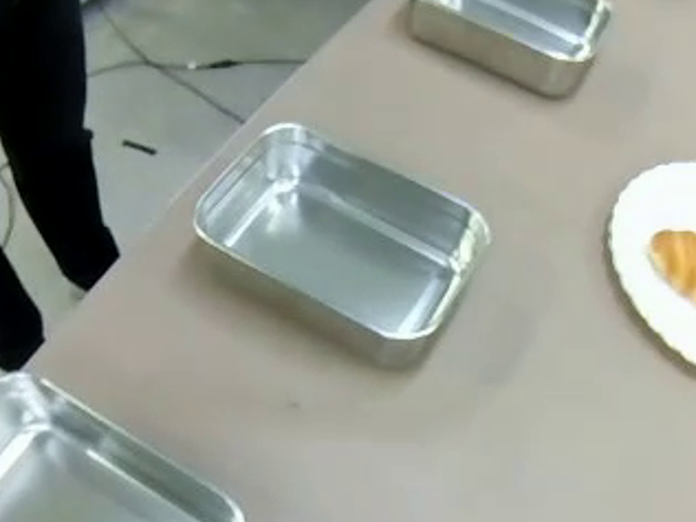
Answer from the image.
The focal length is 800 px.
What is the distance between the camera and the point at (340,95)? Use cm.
69.7

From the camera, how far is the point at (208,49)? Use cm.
205.9

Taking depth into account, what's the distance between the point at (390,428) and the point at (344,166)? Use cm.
19.7

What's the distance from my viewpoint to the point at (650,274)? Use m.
0.598

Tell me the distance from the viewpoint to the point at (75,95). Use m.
1.134

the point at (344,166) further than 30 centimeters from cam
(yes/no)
yes

